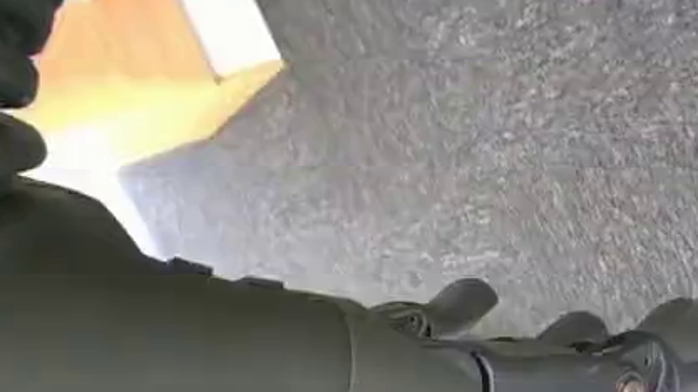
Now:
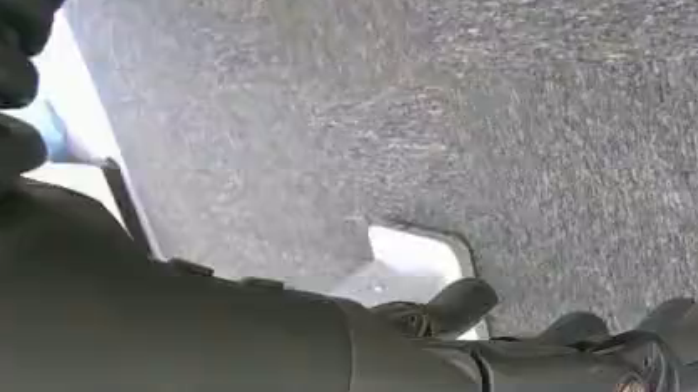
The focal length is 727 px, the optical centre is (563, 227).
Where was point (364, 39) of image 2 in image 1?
[405, 165]
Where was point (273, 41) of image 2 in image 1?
[321, 185]
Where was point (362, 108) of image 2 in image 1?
[412, 231]
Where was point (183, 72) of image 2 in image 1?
[241, 233]
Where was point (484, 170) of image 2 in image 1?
[540, 268]
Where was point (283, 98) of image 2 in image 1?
[337, 237]
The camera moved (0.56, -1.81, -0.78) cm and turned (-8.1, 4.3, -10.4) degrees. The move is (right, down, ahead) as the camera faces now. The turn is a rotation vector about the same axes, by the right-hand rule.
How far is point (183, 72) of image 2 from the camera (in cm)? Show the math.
Same point in image 1: (241, 233)
Lens distortion: small
Without the rotation = (241, 233) rotated by (8.1, -4.3, 10.4) degrees = (182, 62)
Parallax in y = 62 − 72 = -10 px
Pixels from centre = 62 − 227 = -165 px
Depth = (focal length × move down − pixels from centre × move ahead) / parallax = (727 × (-1.81) − (-165) × (-0.78)) / (-10) = (-1315.87 − 128.7) / (-10) = -1444.57 / (-10) = 144.5 cm
